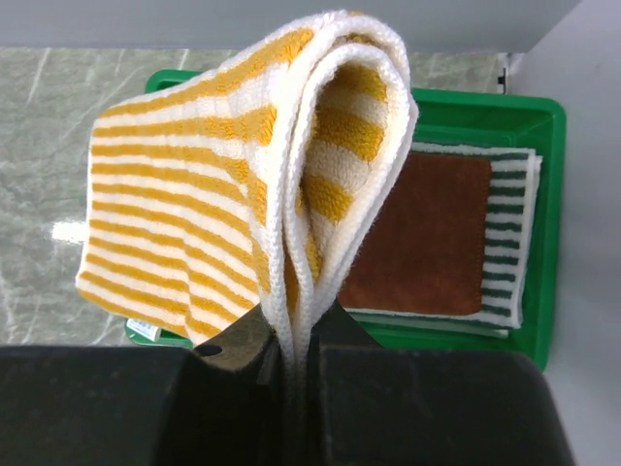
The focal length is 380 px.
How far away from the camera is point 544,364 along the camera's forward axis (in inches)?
13.23

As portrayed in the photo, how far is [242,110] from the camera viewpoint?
126 millimetres

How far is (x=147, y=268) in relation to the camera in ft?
0.796

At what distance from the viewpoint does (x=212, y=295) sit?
18.5cm

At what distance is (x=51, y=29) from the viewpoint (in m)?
0.372

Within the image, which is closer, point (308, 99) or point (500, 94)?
point (308, 99)

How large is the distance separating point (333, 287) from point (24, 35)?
0.465 meters

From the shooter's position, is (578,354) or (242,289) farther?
(578,354)

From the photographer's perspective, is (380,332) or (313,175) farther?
(380,332)

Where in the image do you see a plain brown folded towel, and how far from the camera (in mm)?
[427, 233], 355 mm

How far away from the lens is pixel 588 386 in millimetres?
294

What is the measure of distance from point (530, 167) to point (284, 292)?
320mm

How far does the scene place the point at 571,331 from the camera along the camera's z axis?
1.041 ft

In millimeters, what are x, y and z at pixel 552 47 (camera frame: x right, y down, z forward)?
(219, -172, 352)

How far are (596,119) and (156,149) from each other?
12.72 inches

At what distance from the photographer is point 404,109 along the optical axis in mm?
94

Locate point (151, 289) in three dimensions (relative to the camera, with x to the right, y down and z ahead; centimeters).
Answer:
(-10.4, 3.7, 23.9)

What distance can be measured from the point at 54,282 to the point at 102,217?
18.6 centimetres
